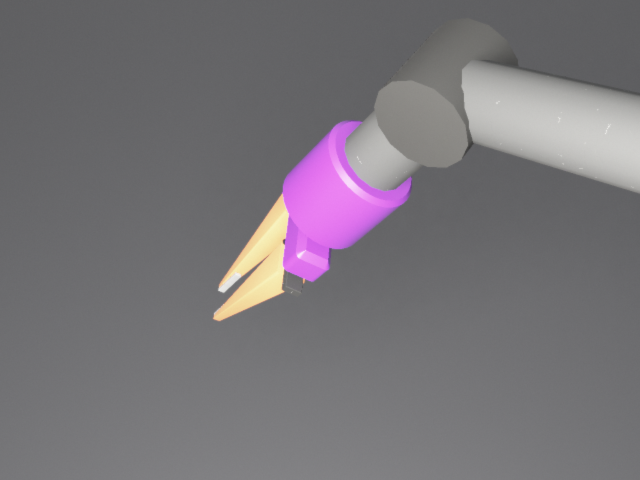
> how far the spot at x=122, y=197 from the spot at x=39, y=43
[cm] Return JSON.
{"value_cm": 37.7}
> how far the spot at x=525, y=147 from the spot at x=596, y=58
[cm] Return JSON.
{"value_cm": 89.7}
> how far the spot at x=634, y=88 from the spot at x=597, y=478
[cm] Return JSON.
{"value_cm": 59.7}
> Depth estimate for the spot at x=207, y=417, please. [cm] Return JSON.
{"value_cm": 90.3}
